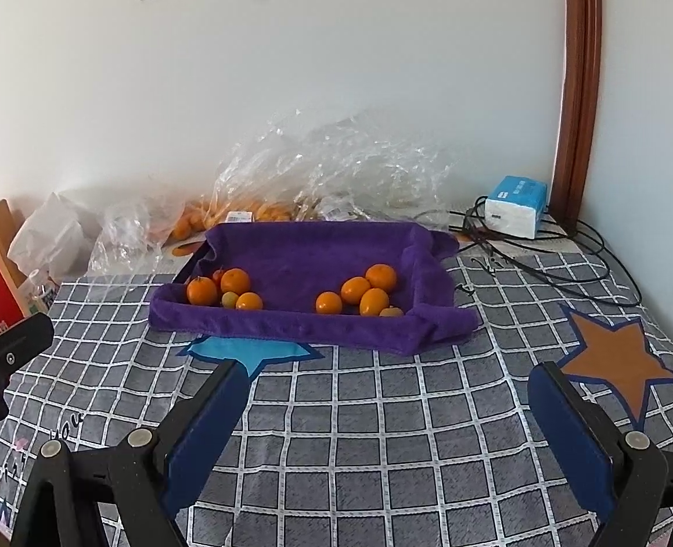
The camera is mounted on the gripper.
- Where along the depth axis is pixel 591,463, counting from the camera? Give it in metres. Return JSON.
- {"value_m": 0.058}
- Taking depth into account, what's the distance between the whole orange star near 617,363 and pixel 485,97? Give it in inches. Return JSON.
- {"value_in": 20.2}
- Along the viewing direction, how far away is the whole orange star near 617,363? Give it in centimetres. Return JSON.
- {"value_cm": 29.7}
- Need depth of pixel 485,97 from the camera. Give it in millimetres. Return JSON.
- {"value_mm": 568}
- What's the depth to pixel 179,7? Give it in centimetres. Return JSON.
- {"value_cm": 48.9}
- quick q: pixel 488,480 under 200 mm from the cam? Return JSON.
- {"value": false}
